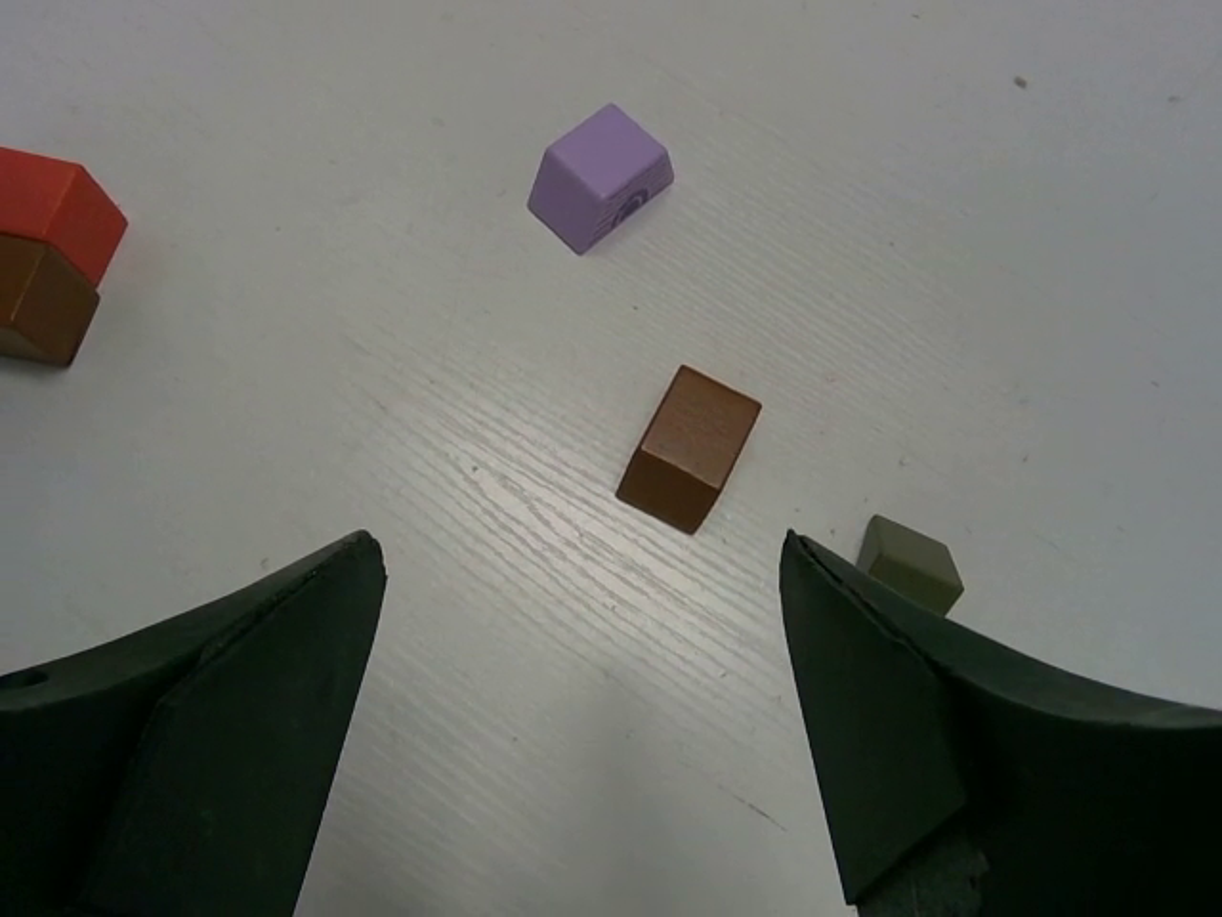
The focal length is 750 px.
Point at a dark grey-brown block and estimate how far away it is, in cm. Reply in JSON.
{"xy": [909, 562], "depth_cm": 23.4}
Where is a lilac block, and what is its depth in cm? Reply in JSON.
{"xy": [600, 178], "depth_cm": 26.2}
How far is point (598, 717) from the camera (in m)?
0.230
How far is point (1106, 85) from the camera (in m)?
0.334
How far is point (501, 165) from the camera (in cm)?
28.9
